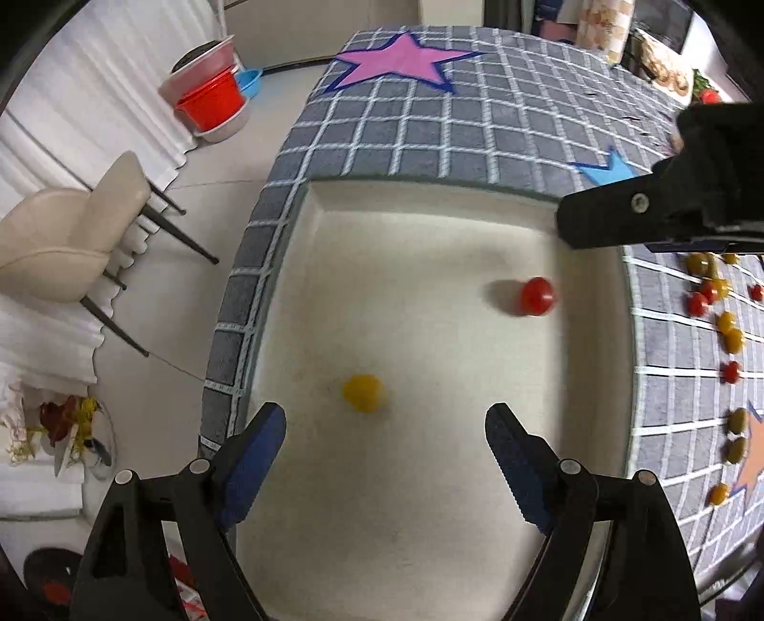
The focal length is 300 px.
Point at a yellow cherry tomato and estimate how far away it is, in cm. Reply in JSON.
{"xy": [363, 392], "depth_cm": 15.3}
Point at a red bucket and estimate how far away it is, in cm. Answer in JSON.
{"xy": [210, 102], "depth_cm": 86.0}
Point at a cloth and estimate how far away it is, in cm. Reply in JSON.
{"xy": [477, 114], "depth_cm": 21.7}
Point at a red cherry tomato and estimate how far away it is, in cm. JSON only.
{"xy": [536, 296], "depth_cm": 14.7}
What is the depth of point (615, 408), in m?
0.12
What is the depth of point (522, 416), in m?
0.15
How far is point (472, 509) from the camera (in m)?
0.14
